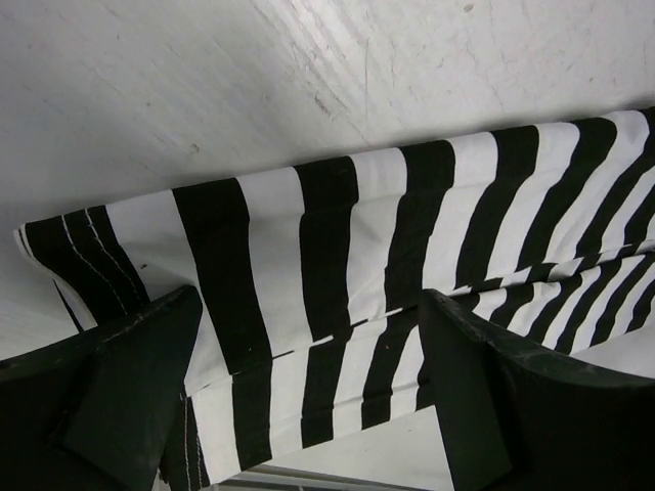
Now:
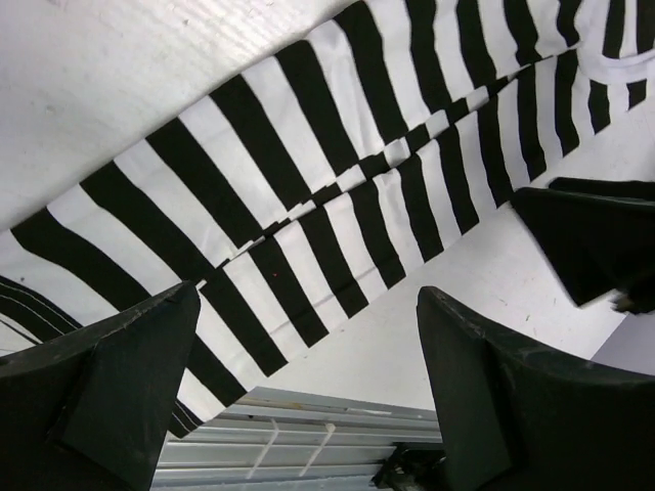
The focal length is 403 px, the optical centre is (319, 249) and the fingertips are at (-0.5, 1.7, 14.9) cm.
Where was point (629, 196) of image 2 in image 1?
out of view
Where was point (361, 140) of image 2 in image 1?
[558, 245]
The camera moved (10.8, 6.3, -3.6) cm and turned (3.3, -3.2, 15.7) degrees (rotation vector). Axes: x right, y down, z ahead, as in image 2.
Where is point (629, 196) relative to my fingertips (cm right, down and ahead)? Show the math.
Same point in image 1: out of view, so can't triangulate
Depth ≈ 27.7 cm
Right of the camera ≈ 21.6 cm
Down from the camera ≈ -3.7 cm
Offset = (right, down, depth) - fingertips = (21.6, -3.7, 27.7) - (-0.5, 1.7, 14.9) = (22.1, -5.4, 12.8) cm
Between the fingers? no
